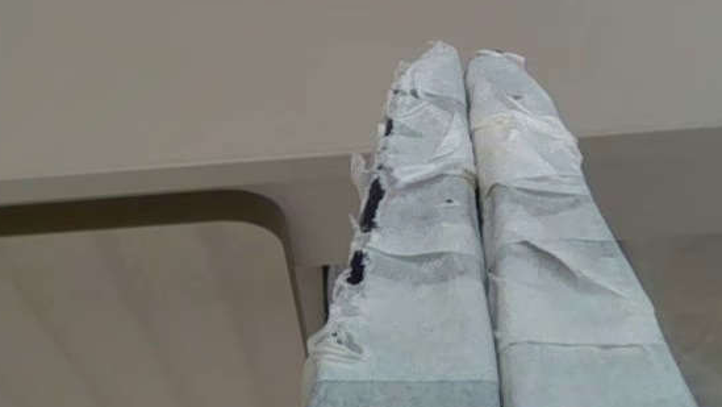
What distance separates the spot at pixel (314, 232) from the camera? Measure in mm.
That's 369 millimeters.
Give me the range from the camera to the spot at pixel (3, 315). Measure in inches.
Roughly 15.9 inches from the viewpoint.
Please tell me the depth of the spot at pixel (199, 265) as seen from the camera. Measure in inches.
It's about 14.8 inches away.
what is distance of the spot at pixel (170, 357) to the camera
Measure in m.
I'd say 0.444 meters.
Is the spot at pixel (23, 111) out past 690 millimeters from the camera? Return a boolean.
False
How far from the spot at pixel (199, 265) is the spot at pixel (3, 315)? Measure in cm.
Somewhere around 10.1 centimeters.
